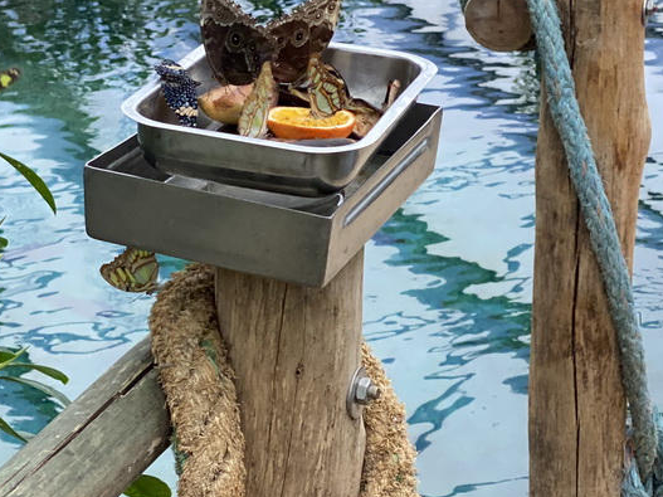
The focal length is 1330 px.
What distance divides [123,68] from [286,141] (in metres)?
4.33

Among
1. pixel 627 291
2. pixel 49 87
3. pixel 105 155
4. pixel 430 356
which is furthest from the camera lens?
pixel 49 87

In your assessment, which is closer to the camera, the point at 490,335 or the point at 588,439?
the point at 588,439

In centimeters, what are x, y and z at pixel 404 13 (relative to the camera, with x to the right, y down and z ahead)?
(33, -106, 598)

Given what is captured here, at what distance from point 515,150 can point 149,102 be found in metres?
3.49

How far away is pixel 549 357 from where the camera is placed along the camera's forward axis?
1.66 m

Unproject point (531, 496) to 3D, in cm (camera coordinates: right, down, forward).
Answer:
(26, 32, 178)

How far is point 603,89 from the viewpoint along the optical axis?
1.50 m

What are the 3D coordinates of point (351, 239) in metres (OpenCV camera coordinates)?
(0.02, -0.01, 1.24)

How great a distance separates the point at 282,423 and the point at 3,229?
303 cm

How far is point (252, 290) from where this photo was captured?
1.32 meters

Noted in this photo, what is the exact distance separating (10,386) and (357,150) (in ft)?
8.21

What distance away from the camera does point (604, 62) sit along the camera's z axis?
1.48 metres

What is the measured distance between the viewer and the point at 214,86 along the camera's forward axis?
1378 mm

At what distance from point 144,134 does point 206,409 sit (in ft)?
0.93

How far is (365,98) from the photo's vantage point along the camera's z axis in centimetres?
138

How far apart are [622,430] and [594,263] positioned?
0.78 ft

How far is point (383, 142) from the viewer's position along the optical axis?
1.34m

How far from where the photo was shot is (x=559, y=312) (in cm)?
162

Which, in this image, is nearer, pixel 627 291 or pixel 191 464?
pixel 191 464

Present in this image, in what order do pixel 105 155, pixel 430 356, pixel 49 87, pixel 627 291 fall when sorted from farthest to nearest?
pixel 49 87 > pixel 430 356 > pixel 627 291 > pixel 105 155

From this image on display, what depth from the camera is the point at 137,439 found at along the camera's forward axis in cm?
133

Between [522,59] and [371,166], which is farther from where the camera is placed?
[522,59]
